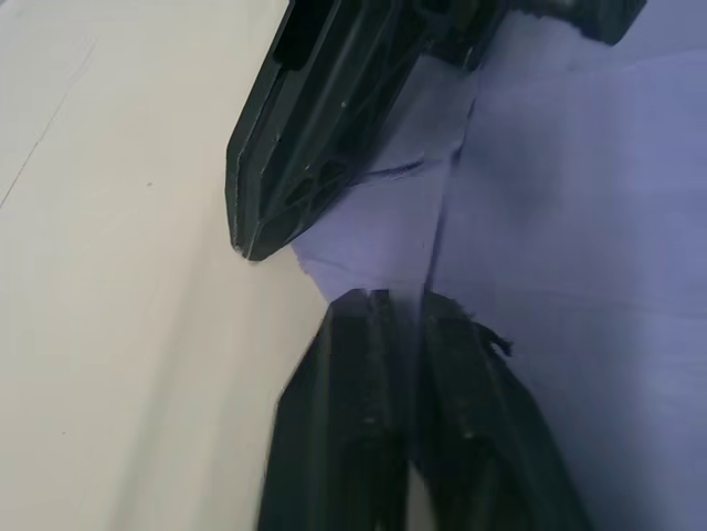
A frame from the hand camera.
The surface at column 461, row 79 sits 12.1 cm from the camera.
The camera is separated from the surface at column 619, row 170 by 10.1 cm.
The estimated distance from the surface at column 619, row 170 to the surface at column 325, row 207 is 7.2 cm.
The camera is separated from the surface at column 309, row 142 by 10.1 cm.
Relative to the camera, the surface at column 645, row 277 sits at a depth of 8.8 cm.
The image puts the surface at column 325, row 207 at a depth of 11.5 cm.
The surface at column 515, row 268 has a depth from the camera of 9.8 cm.
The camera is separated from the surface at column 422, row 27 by 9.9 cm.
